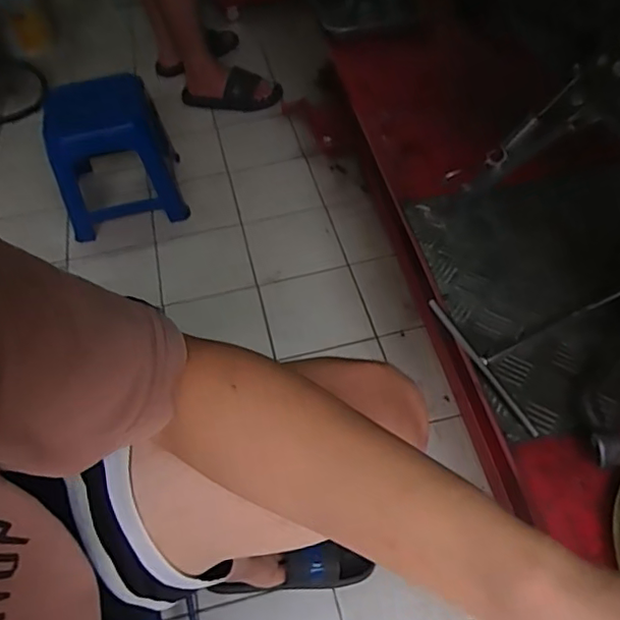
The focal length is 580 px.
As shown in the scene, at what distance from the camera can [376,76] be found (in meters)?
1.135

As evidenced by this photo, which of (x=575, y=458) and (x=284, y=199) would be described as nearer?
(x=575, y=458)

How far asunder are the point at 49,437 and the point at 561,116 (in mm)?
527

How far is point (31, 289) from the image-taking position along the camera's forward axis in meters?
0.277

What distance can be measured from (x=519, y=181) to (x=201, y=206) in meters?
0.810

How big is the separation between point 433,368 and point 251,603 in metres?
0.512

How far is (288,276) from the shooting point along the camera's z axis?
1233 mm

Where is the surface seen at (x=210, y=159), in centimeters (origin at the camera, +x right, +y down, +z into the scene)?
(-26.8, -40.5, 157.8)

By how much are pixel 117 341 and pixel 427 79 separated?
0.927 m

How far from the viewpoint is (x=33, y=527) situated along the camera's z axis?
338 millimetres

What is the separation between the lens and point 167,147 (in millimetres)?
1532

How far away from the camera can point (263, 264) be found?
127.6 centimetres

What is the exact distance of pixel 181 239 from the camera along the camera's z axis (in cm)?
135.4

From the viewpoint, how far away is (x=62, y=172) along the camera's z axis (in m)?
1.262

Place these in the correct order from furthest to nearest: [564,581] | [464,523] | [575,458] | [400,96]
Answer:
[400,96] > [575,458] > [464,523] > [564,581]

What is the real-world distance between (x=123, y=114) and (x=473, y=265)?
32.80 inches

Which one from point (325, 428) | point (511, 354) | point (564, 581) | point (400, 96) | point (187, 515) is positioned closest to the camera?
point (564, 581)

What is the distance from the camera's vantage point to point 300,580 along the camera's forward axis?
82.6 cm

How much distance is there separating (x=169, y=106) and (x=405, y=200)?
110.2 cm

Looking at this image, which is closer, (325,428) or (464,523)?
(464,523)

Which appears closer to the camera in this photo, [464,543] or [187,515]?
[464,543]

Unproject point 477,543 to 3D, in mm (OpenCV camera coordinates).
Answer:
(67, 93, 229)

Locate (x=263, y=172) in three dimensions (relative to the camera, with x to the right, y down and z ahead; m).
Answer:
(-0.121, -0.355, 1.515)
